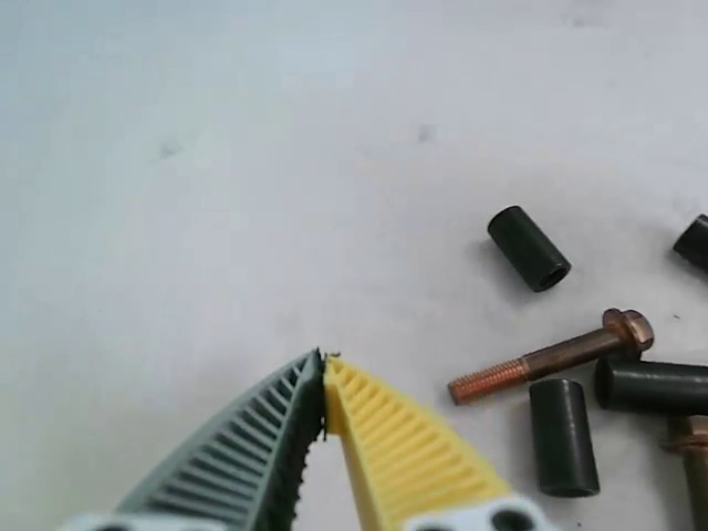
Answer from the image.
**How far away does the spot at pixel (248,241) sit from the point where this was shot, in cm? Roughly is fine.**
Measured from the camera, the spot at pixel (248,241) is 24 centimetres away.

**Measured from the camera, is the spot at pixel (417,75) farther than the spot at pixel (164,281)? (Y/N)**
Y.

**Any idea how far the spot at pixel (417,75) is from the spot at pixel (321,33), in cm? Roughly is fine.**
A straight line from the spot at pixel (417,75) to the spot at pixel (321,33) would be 8 centimetres long.

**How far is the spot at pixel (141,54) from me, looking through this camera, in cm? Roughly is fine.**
Relative to the camera, the spot at pixel (141,54) sits at a depth of 35 centimetres.

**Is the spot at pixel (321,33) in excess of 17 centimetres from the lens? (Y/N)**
Y.

